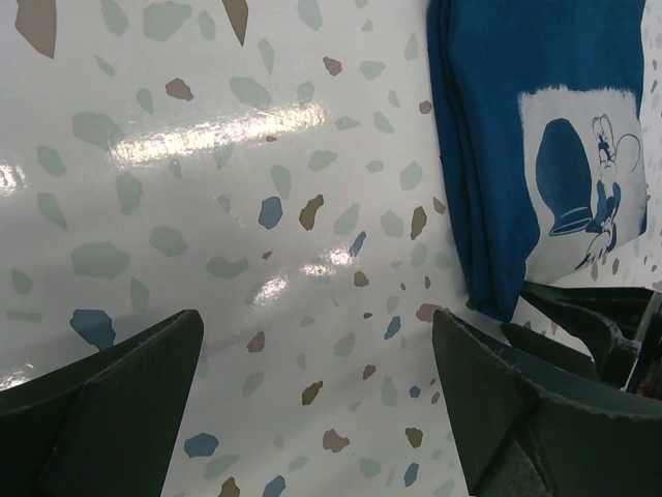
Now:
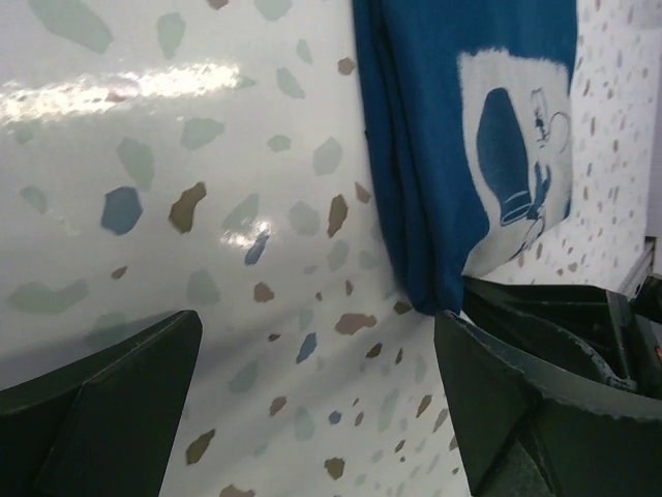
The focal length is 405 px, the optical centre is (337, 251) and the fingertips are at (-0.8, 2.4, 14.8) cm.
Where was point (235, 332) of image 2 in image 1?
[339, 308]
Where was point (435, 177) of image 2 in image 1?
[497, 193]
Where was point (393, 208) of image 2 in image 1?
[463, 218]
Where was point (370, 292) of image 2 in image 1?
[445, 288]
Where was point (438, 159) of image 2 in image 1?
[499, 179]
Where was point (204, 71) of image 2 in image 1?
[325, 118]
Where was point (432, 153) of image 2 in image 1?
[494, 174]
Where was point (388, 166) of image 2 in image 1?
[459, 184]
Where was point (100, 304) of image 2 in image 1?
[255, 276]
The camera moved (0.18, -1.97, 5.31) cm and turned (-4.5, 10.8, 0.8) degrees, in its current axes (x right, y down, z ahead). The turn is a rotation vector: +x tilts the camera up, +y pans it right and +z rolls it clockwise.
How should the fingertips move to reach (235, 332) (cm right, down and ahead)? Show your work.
In image 1: (339, 308)
Lens distortion: small
With the camera's turn undone = (339, 308) rotated by (4.5, -10.8, -0.8) degrees = (263, 277)
Disparity in y = 277 - 332 = -55 px
Pixels from centre = 277 - 251 = 26 px
Depth = (focal length × move down - pixels from centre × move ahead) / disparity = (405 × (-1.97) - 26 × 5.31) / (-55) = (-797.85 - 138.06) / (-55) = -935.91 / (-55) = 17.0 cm
Right of the camera = (x - centre x) × depth / focal length = (235 - 337) × 17.0 / 405 = -4.3 cm
Down from the camera = (y - centre y) × depth / focal length = (332 - 251) × 17.0 / 405 = 3.4 cm
Offset = (right, down, depth) - fingertips = (-4.3, 3.4, 17.0) - (-0.8, 2.4, 14.8) = (-3.5, 1.0, 2.2) cm
Is that point where the fingertips would close? no
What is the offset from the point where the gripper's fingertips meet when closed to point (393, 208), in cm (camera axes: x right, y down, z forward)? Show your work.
In image 1: (463, 218)
Lens distortion: small
With the camera's turn undone = (463, 218) rotated by (4.5, -10.8, -0.8) degrees = (383, 186)
Disparity in y = 186 - 208 = -22 px
Pixels from centre = 186 - 251 = -65 px
Depth = (focal length × move down - pixels from centre × move ahead) / disparity = (405 × (-1.97) - (-65) × 5.31) / (-22) = (-797.85 - (-345.15)) / (-22) = -452.7 / (-22) = 20.6 cm
Right of the camera = (x - centre x) × depth / focal length = (393 - 337) × 20.6 / 405 = 2.8 cm
Down from the camera = (y - centre y) × depth / focal length = (208 - 251) × 20.6 / 405 = -2.2 cm
Offset = (right, down, depth) - fingertips = (2.8, -2.2, 20.6) - (-0.8, 2.4, 14.8) = (3.6, -4.6, 5.8) cm
Is that point where the fingertips would close? no
